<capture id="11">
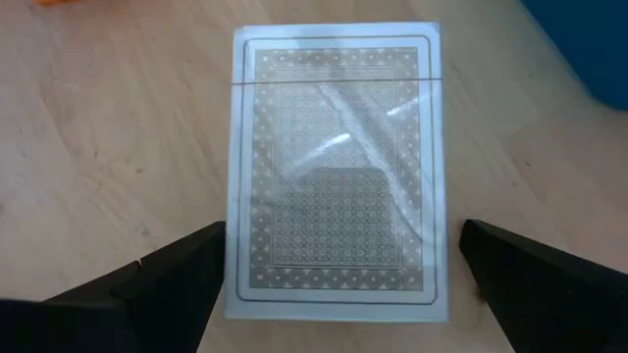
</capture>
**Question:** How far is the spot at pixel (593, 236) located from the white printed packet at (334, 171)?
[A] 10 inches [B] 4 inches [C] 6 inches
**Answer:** [B] 4 inches

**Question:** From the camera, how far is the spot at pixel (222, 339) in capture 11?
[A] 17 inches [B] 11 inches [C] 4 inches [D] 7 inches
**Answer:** [C] 4 inches

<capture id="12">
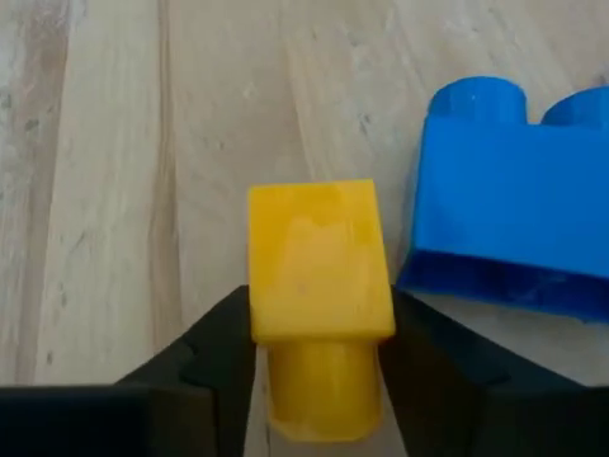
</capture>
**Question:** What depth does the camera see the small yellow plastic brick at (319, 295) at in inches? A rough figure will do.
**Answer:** 4 inches

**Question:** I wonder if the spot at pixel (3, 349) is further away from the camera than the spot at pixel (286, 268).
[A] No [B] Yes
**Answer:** [B] Yes

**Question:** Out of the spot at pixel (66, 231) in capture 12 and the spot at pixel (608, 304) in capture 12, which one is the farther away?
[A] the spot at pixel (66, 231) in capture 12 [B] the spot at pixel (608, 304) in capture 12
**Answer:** [A] the spot at pixel (66, 231) in capture 12

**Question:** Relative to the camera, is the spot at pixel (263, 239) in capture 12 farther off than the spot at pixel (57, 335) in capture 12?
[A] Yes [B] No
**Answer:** [B] No

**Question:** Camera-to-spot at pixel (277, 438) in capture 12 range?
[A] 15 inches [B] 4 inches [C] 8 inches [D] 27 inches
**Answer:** [B] 4 inches

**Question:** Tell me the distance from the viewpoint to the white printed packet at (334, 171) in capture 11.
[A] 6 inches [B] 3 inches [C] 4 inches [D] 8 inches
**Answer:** [C] 4 inches

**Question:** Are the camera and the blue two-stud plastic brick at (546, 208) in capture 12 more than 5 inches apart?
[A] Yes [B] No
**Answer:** [B] No

